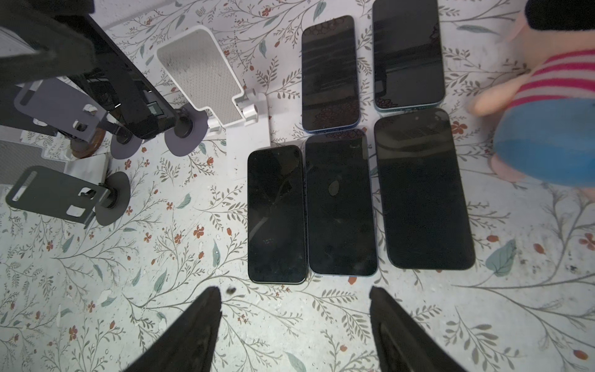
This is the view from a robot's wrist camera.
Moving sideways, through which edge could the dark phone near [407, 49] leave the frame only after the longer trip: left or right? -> left
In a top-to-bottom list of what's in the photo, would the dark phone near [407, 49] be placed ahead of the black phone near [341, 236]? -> yes
